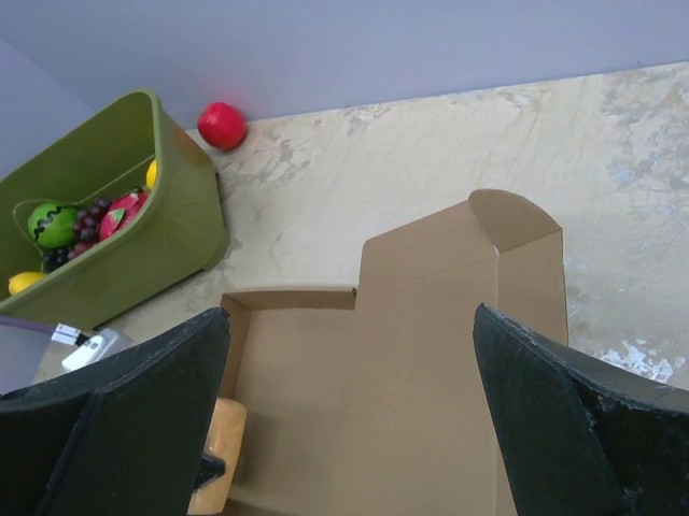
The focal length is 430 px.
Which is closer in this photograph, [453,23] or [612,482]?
[612,482]

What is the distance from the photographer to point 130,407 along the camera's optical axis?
0.276ft

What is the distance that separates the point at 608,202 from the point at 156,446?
498mm

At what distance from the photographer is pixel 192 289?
2.159ft

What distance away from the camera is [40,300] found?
55.9 cm

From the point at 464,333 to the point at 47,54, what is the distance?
32.74 inches

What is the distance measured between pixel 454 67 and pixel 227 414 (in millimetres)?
517

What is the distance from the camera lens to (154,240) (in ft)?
1.78

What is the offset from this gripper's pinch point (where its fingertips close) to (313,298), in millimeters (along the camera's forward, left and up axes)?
(372, 47, -23)

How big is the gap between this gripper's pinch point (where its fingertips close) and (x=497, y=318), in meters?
0.05

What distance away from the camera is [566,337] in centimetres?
27.0

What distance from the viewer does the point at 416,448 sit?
33.4 cm

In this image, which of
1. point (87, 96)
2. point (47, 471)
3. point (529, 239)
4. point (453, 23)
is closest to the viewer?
point (47, 471)

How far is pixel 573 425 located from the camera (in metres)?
0.08

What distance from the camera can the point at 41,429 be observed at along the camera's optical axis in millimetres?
60

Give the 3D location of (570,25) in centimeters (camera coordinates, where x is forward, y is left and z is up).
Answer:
(47.7, -24.8, 27.3)

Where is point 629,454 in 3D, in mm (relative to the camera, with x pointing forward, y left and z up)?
(65, -43, -29)

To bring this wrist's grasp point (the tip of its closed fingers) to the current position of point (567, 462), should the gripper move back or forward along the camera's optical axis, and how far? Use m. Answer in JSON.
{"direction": "back", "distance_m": 0.066}

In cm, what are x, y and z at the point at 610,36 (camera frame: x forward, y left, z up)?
(47.8, -29.5, 26.2)

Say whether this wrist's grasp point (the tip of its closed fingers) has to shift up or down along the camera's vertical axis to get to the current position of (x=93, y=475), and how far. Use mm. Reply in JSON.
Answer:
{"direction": "down", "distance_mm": 18}

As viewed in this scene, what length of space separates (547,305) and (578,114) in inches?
13.45

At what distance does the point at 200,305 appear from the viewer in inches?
25.09

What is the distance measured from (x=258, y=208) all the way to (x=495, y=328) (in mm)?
585

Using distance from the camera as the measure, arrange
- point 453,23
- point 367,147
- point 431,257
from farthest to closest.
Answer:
point 367,147 > point 453,23 > point 431,257

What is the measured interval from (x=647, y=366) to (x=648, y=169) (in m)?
0.21

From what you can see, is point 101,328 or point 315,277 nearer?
point 315,277

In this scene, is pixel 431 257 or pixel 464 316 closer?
pixel 464 316
